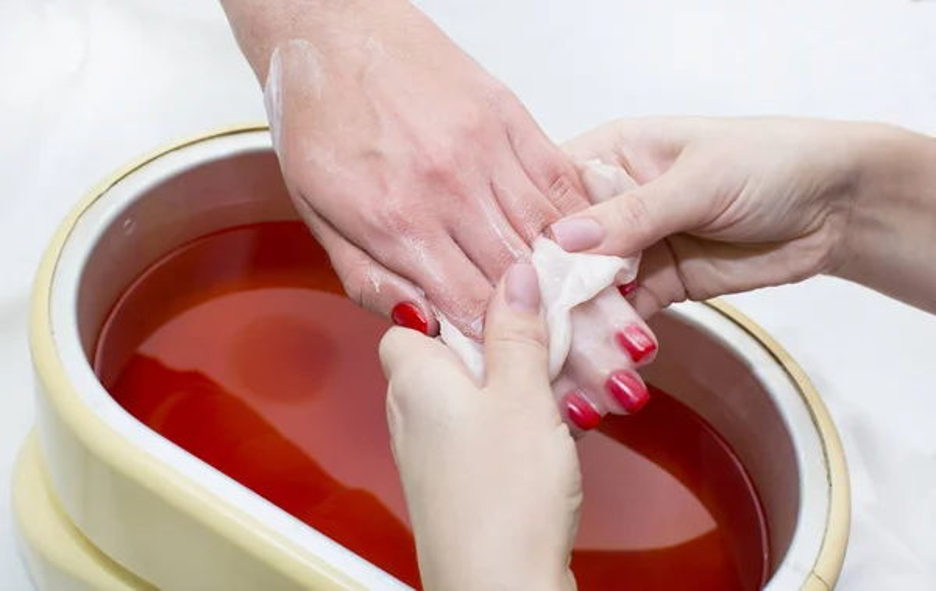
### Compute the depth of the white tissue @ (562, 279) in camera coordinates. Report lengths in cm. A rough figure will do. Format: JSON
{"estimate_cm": 63}

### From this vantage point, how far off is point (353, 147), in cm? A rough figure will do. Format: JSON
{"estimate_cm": 68}

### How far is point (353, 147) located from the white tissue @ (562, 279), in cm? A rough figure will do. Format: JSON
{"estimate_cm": 11}

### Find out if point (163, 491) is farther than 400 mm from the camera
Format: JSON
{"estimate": true}

